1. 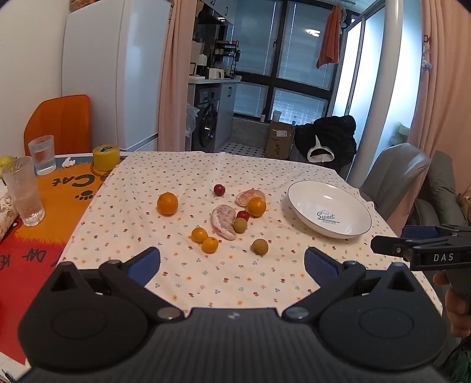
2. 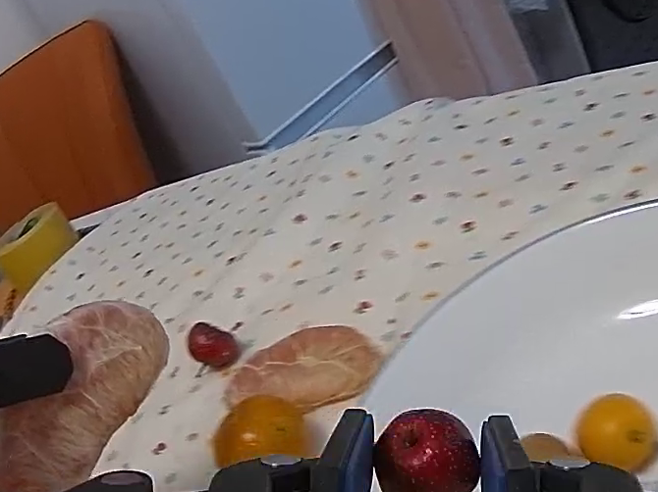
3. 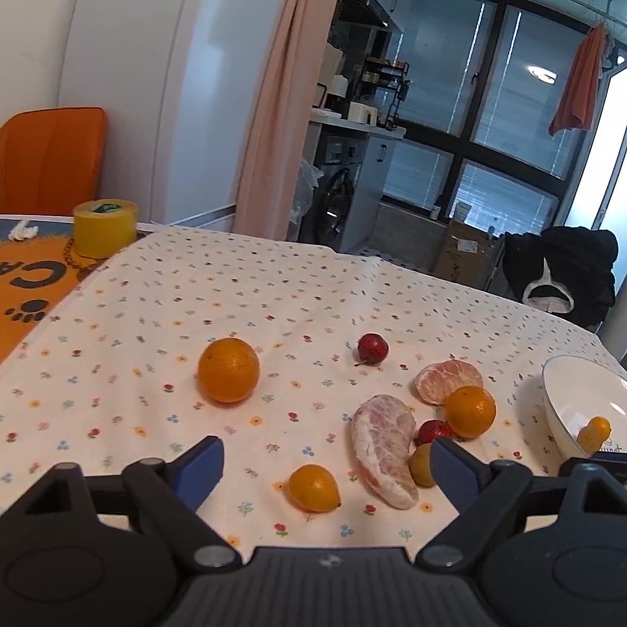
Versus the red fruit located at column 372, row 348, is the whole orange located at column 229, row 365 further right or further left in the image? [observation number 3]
left

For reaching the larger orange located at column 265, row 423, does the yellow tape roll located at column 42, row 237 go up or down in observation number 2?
down

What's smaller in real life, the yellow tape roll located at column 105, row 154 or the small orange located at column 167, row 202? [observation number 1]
the small orange

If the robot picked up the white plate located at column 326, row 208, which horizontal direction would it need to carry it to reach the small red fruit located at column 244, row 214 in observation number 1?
left

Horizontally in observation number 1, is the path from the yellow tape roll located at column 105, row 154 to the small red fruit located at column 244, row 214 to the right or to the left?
right

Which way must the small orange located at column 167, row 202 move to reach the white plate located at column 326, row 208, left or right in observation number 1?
right

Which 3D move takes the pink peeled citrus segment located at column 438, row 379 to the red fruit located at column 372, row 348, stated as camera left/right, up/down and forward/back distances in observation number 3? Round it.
left 2 in; up 1 in; forward 1 in

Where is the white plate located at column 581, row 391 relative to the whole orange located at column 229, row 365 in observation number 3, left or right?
right

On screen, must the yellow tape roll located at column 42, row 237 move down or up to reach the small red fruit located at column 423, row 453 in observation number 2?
down

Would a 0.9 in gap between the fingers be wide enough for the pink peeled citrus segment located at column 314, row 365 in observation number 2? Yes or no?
no

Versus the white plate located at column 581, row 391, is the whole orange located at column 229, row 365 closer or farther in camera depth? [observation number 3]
closer

